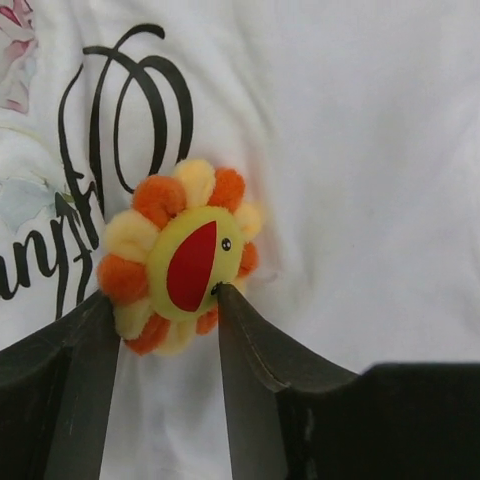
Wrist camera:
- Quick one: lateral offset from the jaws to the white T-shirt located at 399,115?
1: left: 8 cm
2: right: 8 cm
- 2
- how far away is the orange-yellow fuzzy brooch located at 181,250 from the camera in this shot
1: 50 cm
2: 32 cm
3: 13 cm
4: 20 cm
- 3
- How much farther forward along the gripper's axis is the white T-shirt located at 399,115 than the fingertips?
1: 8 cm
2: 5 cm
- 2
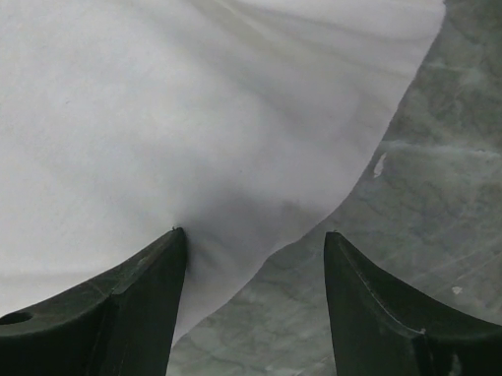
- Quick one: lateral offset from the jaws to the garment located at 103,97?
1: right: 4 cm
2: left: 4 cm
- 2
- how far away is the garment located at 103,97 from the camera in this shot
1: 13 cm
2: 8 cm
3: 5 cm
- 1
